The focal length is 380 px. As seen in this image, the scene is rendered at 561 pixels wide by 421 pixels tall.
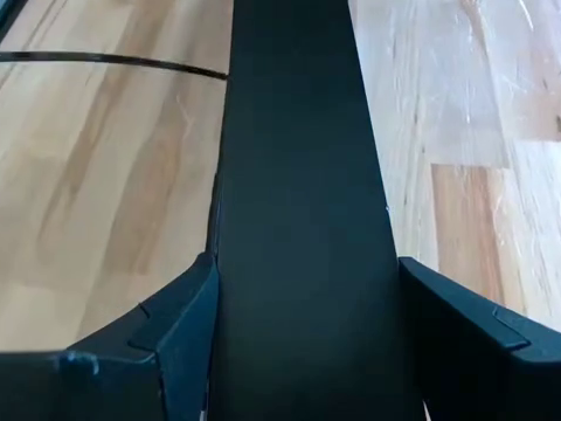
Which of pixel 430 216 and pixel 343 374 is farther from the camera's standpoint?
pixel 430 216

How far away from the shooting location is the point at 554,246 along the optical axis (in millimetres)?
194

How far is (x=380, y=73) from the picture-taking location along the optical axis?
0.253m

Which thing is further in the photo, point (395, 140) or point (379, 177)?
point (395, 140)

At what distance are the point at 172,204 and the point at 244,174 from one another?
122mm

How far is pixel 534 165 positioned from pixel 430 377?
7.21 inches

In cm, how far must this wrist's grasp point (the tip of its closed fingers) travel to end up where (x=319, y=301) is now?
1.9

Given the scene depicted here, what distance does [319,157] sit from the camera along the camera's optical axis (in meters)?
0.109

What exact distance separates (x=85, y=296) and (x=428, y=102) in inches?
9.01

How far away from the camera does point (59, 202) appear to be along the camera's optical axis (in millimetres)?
220

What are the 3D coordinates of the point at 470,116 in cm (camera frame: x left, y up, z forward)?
(-11.6, 5.8, 23.3)

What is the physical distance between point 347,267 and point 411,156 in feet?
0.487

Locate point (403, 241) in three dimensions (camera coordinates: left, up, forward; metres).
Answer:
(-0.064, -0.016, 0.199)

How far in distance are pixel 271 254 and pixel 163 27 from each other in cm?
25.8

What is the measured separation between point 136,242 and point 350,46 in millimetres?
148

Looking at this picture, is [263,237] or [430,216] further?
[430,216]

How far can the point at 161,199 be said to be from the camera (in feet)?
0.715

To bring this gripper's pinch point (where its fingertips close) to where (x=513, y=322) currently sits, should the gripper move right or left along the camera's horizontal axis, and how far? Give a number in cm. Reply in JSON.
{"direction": "right", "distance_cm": 3.4}

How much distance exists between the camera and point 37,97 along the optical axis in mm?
260

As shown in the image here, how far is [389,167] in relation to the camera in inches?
8.64

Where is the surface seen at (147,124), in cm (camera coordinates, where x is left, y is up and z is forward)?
(8.6, 5.6, 24.4)

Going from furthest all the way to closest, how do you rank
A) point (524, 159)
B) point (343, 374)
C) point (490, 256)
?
point (524, 159), point (490, 256), point (343, 374)

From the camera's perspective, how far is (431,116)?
0.770 ft

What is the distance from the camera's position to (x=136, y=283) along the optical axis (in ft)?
0.642

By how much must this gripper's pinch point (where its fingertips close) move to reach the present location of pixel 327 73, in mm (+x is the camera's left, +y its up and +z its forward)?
(-7, 64, 16)

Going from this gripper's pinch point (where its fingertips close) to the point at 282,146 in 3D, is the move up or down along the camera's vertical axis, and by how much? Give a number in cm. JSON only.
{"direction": "up", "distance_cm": 3.7}

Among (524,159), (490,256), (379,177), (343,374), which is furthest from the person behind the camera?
(524,159)
